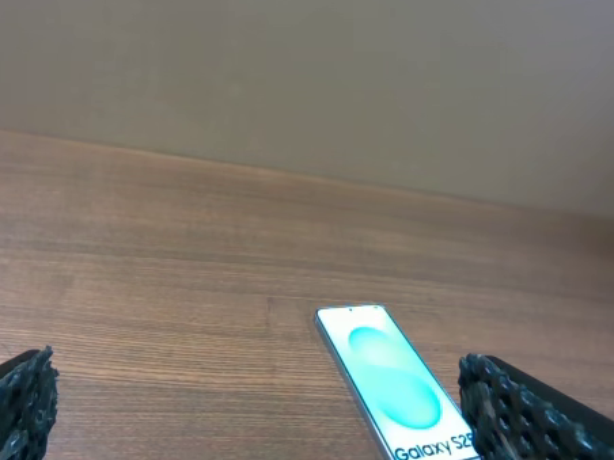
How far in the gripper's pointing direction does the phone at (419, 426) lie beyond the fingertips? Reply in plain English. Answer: The along-axis distance from the fingertips to the phone at (419, 426) works out to 13.1 centimeters.
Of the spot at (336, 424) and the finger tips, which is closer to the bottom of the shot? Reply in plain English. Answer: The spot at (336, 424) is nearer the bottom of the shot than the finger tips.
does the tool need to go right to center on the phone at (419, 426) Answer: Yes
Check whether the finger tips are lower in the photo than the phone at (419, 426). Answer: No.
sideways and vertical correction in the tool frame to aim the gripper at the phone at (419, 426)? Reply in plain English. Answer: Aligning the claw with the phone at (419, 426) in gripper coordinates takes 10.2 centimeters to the right and 18.1 centimeters down.
